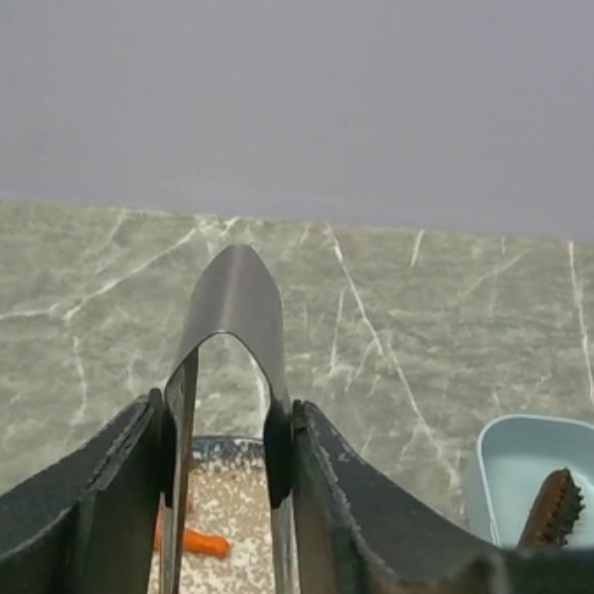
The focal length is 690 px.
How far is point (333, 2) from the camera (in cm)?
53.4
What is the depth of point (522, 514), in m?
0.421
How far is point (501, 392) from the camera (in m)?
0.506
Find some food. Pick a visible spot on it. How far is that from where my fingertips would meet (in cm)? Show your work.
Where the fingertips would meet: at (228, 413), depth ≈ 14.9 cm
Food: at (557, 507), depth ≈ 39.5 cm
Ahead = object depth − fingertip depth = 39.5 − 14.9 = 24.6 cm
Right of the fingertips ≈ 18.0 cm
Down from the fingertips ≈ 8.4 cm
Distance = √(ahead² + right² + down²) = √(24.6² + 18.0² + 8.4²) = 31.6 cm
